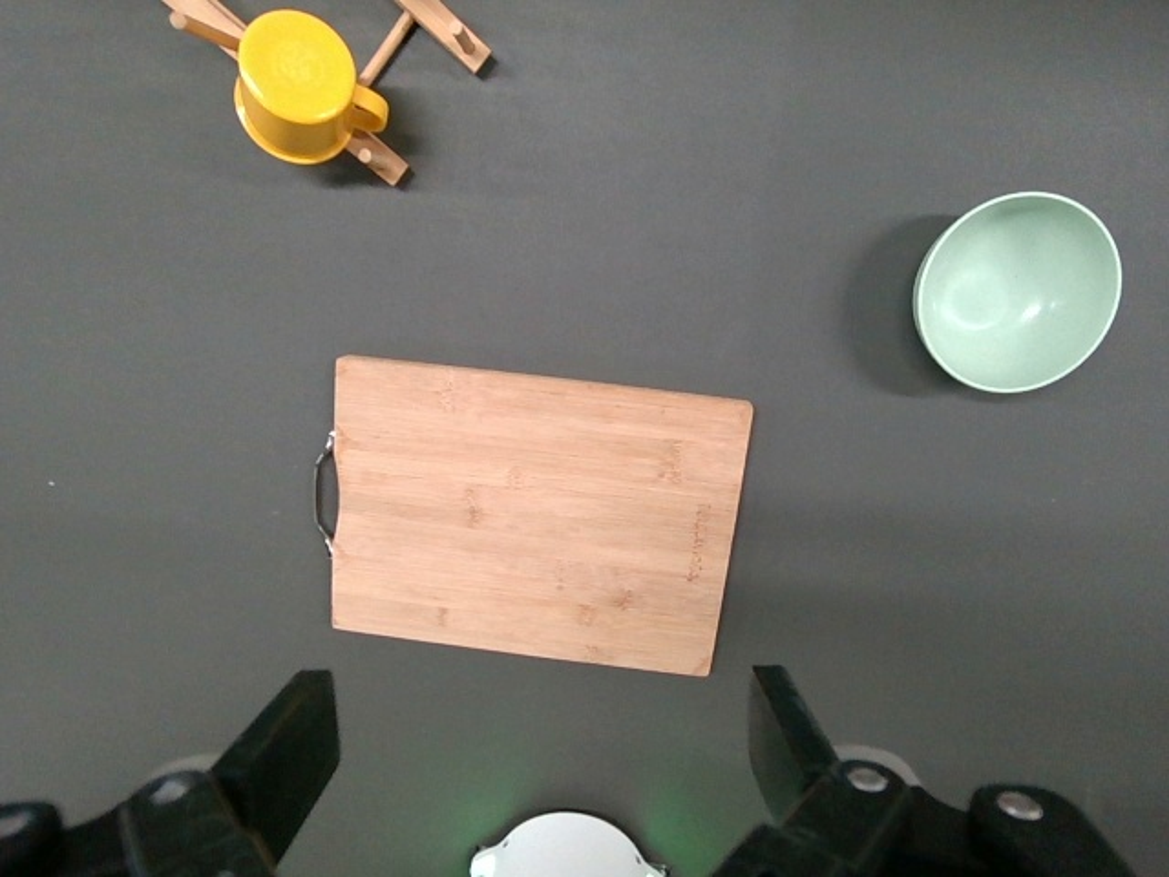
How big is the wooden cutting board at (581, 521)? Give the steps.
Physical span ≈ 32.3 cm
Edges: (339, 492), (731, 539)
Span in the image = √((731 − 339)² + (539 − 492)²) = 395 px
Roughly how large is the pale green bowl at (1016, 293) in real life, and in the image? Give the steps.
Physical span ≈ 13.1 cm
Edges: (952, 225), (1085, 358)
Span in the image = √((1085 − 952)² + (358 − 225)²) = 188 px
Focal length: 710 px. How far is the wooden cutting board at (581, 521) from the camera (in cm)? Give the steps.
Distance from the camera = focal length × physical span ÷ span in the image = 710 × 32.3 ÷ 395 = 58.1 cm
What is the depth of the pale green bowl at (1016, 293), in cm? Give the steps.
Distance from the camera = focal length × physical span ÷ span in the image = 710 × 13.1 ÷ 188 = 49.5 cm
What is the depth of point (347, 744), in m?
0.650
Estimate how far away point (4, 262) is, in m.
0.567
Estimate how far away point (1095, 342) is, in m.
0.481
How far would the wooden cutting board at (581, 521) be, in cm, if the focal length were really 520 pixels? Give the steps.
Distance from the camera = focal length × physical span ÷ span in the image = 520 × 32.3 ÷ 395 = 42.5 cm
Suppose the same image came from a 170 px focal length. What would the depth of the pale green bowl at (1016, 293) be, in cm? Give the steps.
Distance from the camera = focal length × physical span ÷ span in the image = 170 × 13.1 ÷ 188 = 11.8 cm
